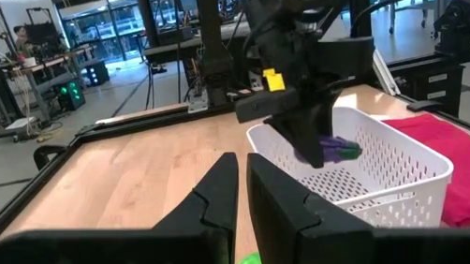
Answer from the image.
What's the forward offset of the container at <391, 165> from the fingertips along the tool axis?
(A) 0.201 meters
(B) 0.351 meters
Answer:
A
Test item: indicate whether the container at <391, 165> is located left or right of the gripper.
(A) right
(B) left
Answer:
A
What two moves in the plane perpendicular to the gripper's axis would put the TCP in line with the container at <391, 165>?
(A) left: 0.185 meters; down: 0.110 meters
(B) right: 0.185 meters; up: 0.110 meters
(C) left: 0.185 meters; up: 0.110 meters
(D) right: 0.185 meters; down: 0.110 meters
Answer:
D
